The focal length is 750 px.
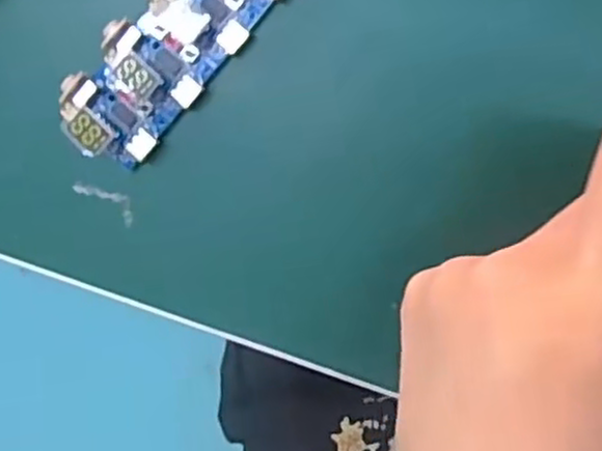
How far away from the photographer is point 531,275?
0.556ft

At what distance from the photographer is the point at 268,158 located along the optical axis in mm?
239

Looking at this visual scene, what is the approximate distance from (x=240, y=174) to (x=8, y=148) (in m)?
0.078

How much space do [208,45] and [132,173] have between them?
4.7 centimetres

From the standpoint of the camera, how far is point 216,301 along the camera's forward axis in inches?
9.44

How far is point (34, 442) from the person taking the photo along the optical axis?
4.342ft

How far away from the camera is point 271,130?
23.7 centimetres

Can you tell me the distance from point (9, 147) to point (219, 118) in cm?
7.2

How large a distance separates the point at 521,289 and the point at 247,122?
103mm

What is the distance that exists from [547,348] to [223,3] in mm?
131

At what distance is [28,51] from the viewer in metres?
0.239

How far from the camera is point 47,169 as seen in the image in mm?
240

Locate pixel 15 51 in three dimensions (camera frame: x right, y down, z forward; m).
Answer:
(-0.095, -0.058, 0.238)

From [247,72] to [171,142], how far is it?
0.033 m

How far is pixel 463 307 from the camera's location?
0.598ft

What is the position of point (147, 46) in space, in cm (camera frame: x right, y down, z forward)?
(-4.8, -5.6, 22.3)

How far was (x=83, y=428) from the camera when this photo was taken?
4.475 feet

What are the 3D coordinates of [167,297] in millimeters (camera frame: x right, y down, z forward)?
(-43, 22, 239)
